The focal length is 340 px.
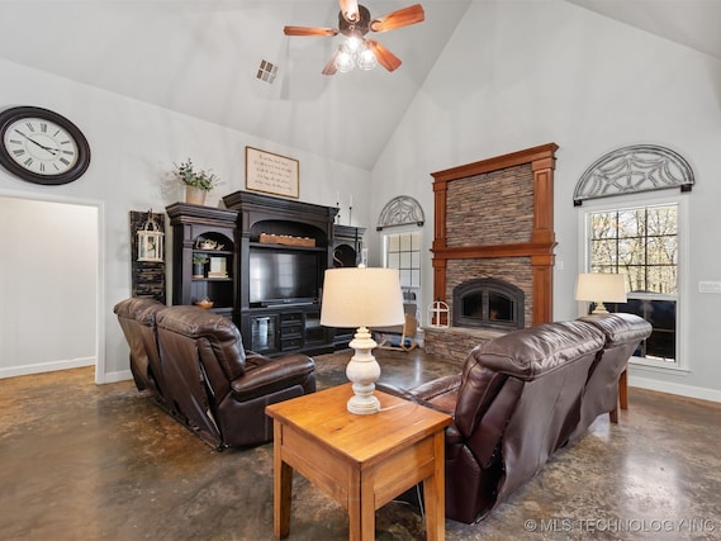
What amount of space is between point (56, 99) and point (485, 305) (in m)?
6.00

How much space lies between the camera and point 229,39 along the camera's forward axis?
13.6 feet

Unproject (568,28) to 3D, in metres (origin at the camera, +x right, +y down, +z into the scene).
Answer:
(2.70, -3.16, 4.58)

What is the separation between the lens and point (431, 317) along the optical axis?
19.2 ft

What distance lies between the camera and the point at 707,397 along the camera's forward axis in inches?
144

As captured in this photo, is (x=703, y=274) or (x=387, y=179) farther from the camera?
(x=387, y=179)

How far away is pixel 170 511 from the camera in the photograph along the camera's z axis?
1.81 metres

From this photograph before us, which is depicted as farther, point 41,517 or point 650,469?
point 650,469

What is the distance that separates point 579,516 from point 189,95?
559 cm

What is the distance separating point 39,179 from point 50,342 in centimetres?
229

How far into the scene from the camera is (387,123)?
21.1 ft

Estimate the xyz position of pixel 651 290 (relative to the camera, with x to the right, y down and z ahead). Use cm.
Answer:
(337, 23, 411)

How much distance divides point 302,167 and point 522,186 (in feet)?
11.6

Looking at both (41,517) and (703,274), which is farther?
(703,274)

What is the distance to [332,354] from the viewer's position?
220 inches

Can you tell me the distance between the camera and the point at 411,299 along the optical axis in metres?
6.41

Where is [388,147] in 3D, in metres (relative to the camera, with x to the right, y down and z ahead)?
(0.53, -2.43, 6.82)

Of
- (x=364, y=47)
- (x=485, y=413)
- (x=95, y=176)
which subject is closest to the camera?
(x=485, y=413)

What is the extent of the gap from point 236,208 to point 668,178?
5182mm

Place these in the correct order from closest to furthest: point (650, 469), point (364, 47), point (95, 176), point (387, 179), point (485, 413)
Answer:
1. point (485, 413)
2. point (650, 469)
3. point (364, 47)
4. point (95, 176)
5. point (387, 179)

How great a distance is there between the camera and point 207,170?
4831mm

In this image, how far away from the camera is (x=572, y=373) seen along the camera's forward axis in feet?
6.15

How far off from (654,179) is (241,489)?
5.02 metres
